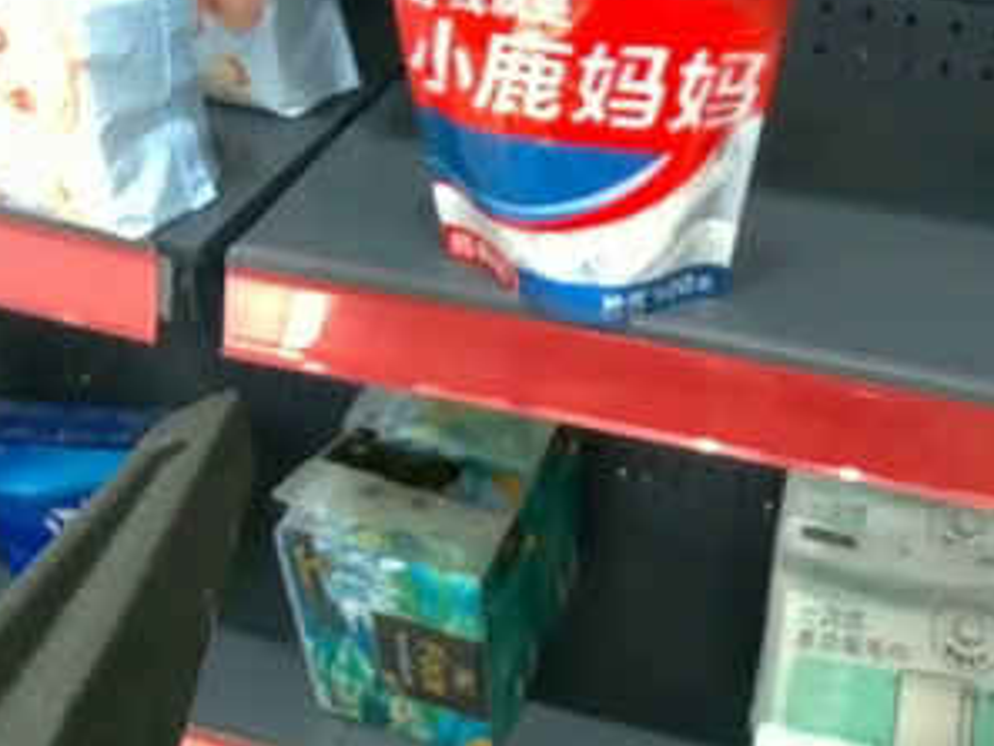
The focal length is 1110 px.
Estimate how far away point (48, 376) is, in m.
0.898
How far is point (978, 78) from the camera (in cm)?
61.2
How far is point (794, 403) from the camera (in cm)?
43.0
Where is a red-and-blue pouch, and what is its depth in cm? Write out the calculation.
Location: (597, 68)
Opposite edges: (413, 93), (771, 93)
Size in the image = 771 − 413 = 358 px
Actual size ≈ 13.3 cm
Depth = focal length × actual size ÷ size in the image = 1110 × 13.3 ÷ 358 = 41.2 cm
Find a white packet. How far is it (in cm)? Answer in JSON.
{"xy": [898, 687], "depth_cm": 69.2}
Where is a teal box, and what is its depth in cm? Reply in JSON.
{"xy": [420, 567], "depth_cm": 61.2}
